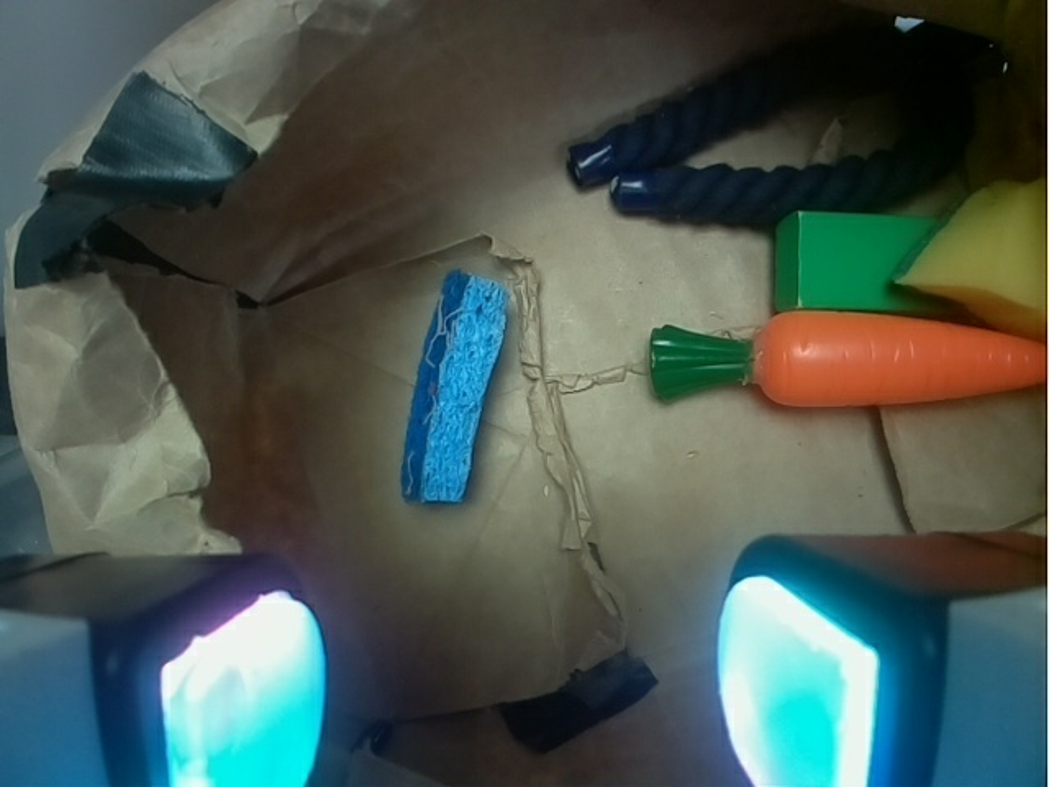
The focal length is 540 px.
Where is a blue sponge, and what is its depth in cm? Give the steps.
Position in the image: (454, 389)
Opposite edges: (423, 502), (480, 277)
Size in the image = √((480 − 423)² + (502 − 277)²) = 232 px
True size ≈ 6.9 cm
Distance from the camera = focal length × true size ÷ size in the image = 540 × 6.9 ÷ 232 = 16.1 cm
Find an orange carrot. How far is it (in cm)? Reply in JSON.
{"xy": [894, 359], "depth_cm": 14.9}
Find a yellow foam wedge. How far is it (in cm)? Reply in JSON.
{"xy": [992, 246], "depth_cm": 13.0}
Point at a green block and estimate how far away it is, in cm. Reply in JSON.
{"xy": [844, 264], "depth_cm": 15.5}
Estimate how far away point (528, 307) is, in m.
0.181
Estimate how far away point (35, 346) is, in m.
0.078
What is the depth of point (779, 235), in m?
0.169
